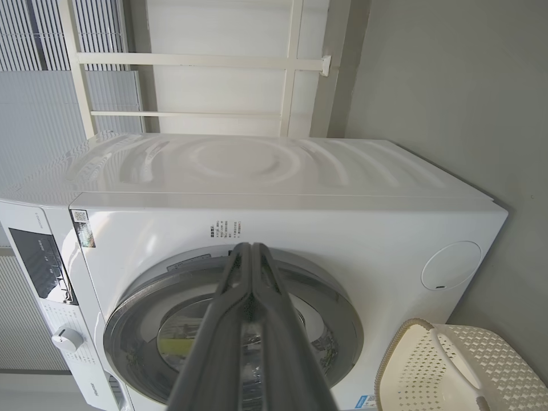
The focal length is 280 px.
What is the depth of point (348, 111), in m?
0.950
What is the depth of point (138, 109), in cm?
103.3
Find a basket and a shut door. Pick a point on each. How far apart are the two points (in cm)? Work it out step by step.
Basket: pixel (483, 360), depth ≈ 36.2 cm
Shut door: pixel (135, 325), depth ≈ 43.2 cm
Gap in the image plane ≈ 49.3 cm
Depth gap = 43.2 - 36.2 = 7.0 cm
Total distance = √(gap in the image plane² + depth gap²) = √(49.3² + 7.0²) = 49.8 cm
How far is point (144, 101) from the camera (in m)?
1.033
